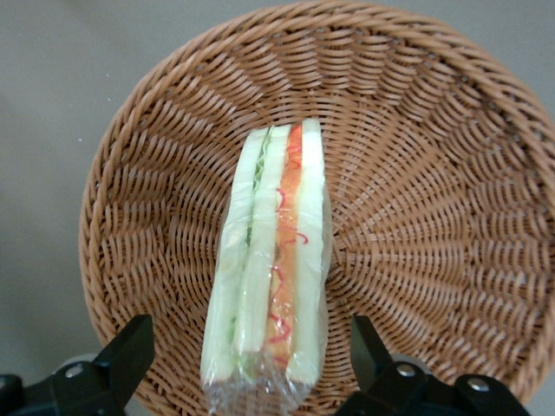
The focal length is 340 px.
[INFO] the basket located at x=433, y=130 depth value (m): 0.217
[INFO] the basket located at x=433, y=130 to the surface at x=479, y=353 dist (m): 0.146
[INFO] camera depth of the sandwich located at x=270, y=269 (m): 0.147
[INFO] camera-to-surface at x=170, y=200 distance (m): 0.243
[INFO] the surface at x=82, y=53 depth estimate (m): 0.248
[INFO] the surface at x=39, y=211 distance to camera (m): 0.266
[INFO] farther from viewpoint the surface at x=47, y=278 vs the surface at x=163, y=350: surface at x=47, y=278
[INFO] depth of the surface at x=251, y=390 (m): 0.128
